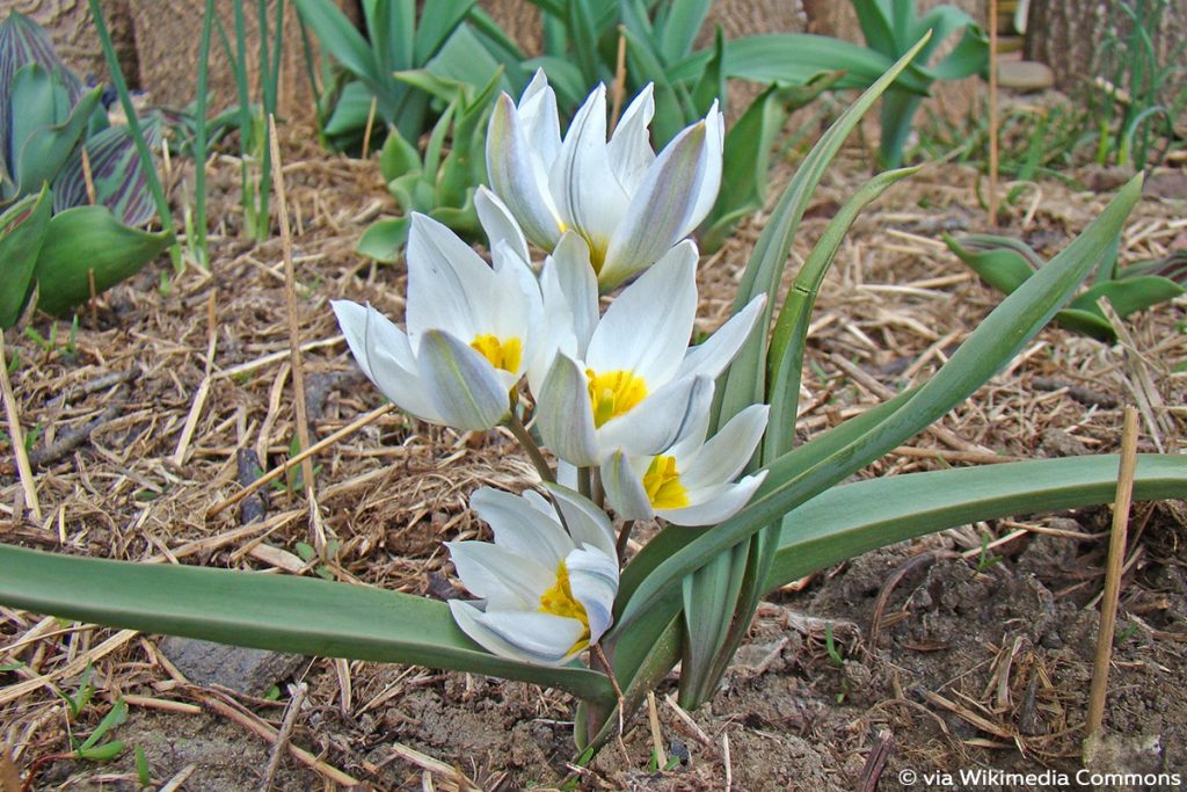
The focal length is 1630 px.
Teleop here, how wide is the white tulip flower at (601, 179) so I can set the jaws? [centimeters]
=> That'd be about 5.3 centimeters.
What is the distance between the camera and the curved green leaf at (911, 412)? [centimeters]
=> The camera is 37.3 centimeters from the curved green leaf at (911, 412).
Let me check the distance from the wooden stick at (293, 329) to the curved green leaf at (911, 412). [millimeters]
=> About 195 millimeters.
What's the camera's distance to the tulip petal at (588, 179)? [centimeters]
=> About 37.1 centimeters.
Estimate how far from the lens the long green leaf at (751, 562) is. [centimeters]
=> 40.2 centimeters or so.
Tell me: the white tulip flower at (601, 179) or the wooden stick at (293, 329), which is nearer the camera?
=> The white tulip flower, by the look of it.
